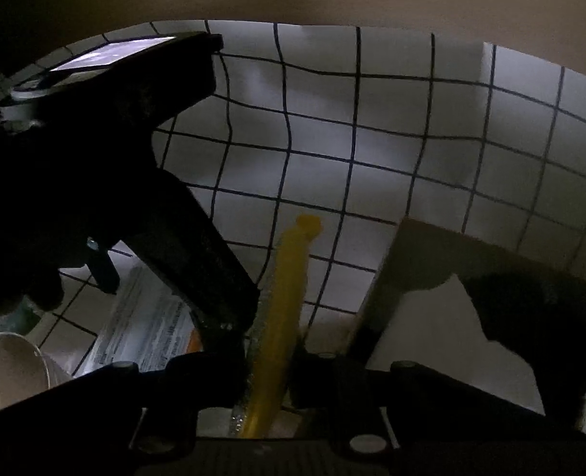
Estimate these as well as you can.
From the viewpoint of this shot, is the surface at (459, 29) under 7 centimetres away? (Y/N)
N
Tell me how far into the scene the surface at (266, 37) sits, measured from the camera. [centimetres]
17.9 centimetres
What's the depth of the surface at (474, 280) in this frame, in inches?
7.1 inches
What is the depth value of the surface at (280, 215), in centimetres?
25.3 centimetres
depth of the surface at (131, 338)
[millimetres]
210 millimetres
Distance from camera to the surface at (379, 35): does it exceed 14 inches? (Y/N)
N
